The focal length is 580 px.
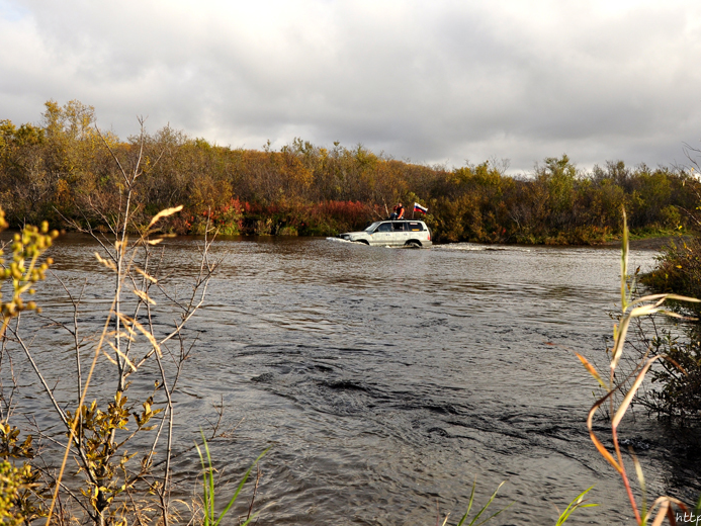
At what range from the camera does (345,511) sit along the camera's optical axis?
3580 mm

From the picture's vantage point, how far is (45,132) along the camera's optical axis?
4609 centimetres

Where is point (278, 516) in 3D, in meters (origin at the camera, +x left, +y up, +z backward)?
(0.43, -1.51, -3.49)

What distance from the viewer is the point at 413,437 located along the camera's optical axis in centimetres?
471

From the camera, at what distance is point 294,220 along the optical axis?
126 feet

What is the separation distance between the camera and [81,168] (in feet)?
141

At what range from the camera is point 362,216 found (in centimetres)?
3962

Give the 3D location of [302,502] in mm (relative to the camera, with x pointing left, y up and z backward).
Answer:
(296, -1499, -3664)

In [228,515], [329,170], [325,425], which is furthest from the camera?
[329,170]

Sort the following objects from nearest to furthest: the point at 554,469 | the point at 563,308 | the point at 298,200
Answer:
the point at 554,469 < the point at 563,308 < the point at 298,200

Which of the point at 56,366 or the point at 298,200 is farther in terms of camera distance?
the point at 298,200

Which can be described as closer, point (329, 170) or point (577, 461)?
point (577, 461)

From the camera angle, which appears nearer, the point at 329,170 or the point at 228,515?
the point at 228,515

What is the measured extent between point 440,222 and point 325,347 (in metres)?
32.9

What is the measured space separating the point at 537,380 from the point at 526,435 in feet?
5.37

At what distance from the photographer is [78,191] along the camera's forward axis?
121 ft

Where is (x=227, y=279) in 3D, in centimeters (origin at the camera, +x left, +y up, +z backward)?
(301, -41, -1439)

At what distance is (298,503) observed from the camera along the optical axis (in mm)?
3647

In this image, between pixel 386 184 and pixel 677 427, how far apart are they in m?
43.5

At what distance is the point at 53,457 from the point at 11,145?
48379mm

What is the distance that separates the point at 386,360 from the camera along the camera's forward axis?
23.5 feet

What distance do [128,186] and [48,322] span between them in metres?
7.27

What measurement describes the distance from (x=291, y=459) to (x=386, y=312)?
654 centimetres
